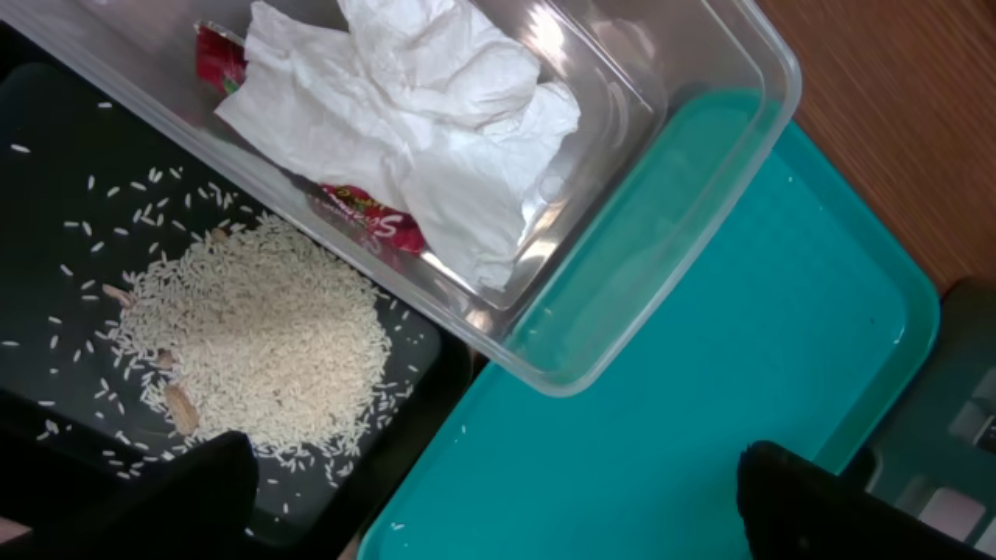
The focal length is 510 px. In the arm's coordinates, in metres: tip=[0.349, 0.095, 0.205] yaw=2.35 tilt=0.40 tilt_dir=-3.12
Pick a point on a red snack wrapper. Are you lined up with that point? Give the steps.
Red snack wrapper: pixel (392, 226)
Where the gripper would land: (415, 313)
Error right in the image ≈ -0.004 m
Error up in the image ≈ 0.033 m
Image right, in the arm's axes = (cos(yaw), sin(yaw)) = (cos(2.35), sin(2.35)) = (-0.703, 0.711)
Image up, in the arm's axes = (-sin(yaw), cos(yaw)) = (-0.711, -0.703)
Move = error right × image right + error up × image up = -0.004 × (-0.703, 0.711) + 0.033 × (-0.711, -0.703) = (-0.021, -0.026) m
Target = tip + move = (0.349, 0.095) + (-0.021, -0.026) = (0.328, 0.069) m
Distance to move = √((-0.021)² + (-0.026)²) = 0.033 m
Lined up (within 0.02 m)? 0.033 ≥ 0.02, so no
